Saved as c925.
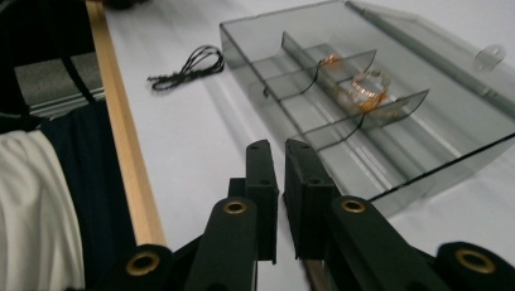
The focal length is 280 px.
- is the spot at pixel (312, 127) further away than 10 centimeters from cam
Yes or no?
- yes
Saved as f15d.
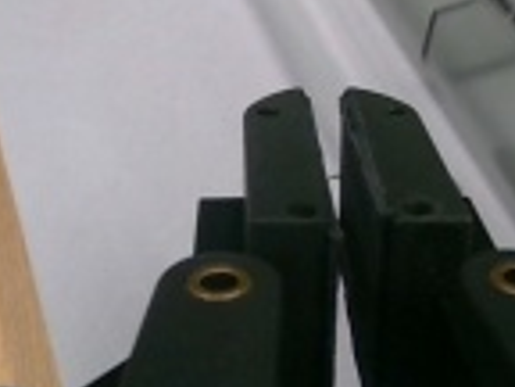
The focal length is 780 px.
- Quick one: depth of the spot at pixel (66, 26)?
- The depth is 18.1 centimeters.
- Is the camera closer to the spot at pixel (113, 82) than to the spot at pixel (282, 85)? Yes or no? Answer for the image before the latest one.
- no
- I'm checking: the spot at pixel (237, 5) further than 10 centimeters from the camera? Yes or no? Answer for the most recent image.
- yes
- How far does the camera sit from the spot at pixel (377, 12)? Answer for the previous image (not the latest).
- I'd estimate 33.8 centimeters.
